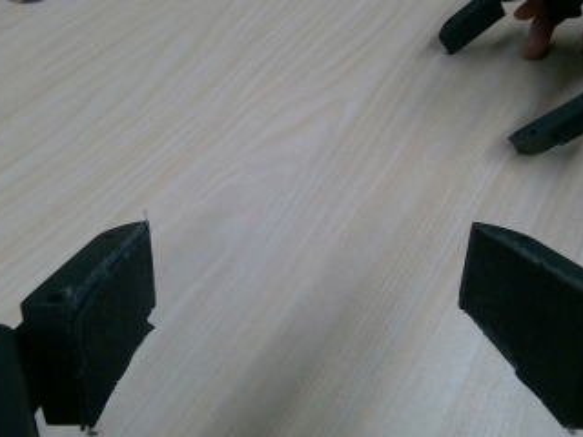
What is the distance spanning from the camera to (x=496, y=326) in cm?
8.7

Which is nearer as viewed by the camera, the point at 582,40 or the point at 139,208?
the point at 139,208

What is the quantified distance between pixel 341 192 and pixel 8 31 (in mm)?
281

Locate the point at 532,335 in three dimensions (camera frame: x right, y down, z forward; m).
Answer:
(0.046, 0.023, 0.078)

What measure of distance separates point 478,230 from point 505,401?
0.396ft

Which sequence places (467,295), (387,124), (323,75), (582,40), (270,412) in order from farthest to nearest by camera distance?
(582,40)
(323,75)
(387,124)
(270,412)
(467,295)

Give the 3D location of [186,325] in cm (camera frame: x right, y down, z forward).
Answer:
(-4.9, 5.0, 18.1)

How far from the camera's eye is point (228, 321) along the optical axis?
183 mm

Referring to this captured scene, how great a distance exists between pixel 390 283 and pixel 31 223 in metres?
0.190

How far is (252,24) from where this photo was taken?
29.8 cm

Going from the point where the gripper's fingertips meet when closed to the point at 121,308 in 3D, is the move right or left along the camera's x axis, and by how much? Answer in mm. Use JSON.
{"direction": "left", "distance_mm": 38}

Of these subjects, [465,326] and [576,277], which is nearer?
[576,277]

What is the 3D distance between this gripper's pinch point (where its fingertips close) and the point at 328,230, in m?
0.097

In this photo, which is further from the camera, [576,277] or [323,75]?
[323,75]

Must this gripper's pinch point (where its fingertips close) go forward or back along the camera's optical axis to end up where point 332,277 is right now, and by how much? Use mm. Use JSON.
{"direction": "forward", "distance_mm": 82}

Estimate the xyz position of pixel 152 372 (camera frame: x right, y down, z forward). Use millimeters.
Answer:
(-61, 68, 170)

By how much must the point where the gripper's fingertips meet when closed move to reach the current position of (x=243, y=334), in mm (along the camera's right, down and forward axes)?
(-27, 45, 67)

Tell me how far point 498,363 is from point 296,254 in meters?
0.103

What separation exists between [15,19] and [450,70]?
330 millimetres

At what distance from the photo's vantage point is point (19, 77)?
0.262m

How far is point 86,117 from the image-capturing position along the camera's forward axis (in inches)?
9.64

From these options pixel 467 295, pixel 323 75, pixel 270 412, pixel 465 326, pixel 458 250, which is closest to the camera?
pixel 467 295

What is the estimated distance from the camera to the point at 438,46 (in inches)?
11.41

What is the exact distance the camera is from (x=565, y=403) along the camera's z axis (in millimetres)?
71

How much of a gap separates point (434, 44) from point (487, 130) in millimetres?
85

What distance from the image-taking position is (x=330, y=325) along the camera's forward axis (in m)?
0.184

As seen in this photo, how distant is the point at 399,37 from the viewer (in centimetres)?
29.4
